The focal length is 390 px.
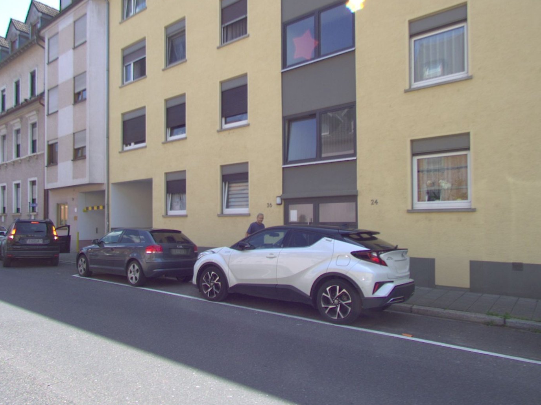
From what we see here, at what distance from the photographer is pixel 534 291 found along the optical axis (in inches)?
320

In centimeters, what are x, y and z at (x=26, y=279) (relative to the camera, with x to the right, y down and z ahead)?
(-646, 199, 976)

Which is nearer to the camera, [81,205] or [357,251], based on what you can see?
[357,251]

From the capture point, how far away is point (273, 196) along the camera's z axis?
11692mm

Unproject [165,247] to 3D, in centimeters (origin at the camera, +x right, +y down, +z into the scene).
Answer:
(-253, 105, 916)

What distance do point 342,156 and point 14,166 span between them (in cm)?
2189

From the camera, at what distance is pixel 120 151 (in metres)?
16.4

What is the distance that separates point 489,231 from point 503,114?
2316 mm

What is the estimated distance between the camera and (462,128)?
8.94 meters

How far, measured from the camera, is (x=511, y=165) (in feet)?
27.6

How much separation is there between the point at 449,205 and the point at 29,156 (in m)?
22.0

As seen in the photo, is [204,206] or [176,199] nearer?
[204,206]

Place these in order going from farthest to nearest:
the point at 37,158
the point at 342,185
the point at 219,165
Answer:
the point at 37,158
the point at 219,165
the point at 342,185

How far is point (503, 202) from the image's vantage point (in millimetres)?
8457

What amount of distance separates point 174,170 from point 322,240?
9.10m

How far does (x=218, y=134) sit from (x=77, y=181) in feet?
28.2

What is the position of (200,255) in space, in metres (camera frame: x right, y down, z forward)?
(-1.47, 1.08, 8.09)

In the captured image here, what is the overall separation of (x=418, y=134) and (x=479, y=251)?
2783 millimetres

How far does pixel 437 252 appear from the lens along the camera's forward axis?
9116 mm

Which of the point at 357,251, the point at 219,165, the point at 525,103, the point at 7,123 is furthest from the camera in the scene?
the point at 7,123

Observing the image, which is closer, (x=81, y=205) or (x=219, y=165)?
(x=219, y=165)

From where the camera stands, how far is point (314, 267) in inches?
250

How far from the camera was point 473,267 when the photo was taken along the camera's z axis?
885 cm
